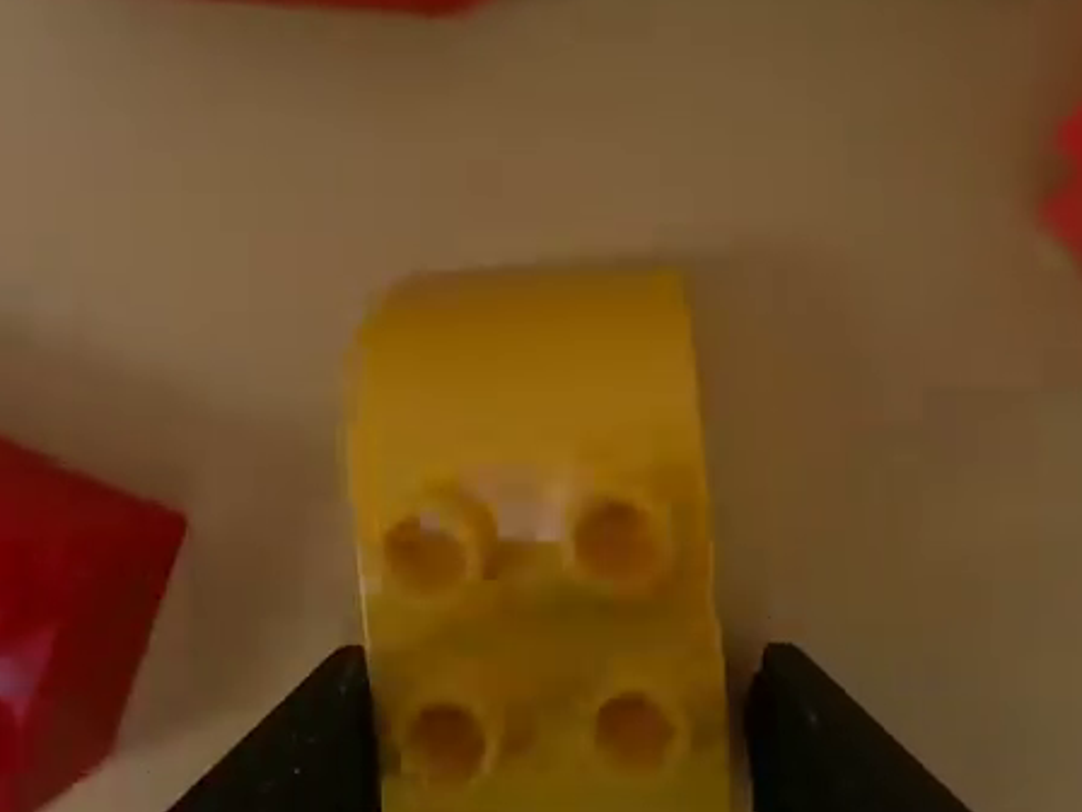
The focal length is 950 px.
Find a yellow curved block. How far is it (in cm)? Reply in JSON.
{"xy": [527, 479], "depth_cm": 8.4}
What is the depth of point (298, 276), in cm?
10.6
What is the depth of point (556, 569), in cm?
8.4
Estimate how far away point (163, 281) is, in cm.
10.8
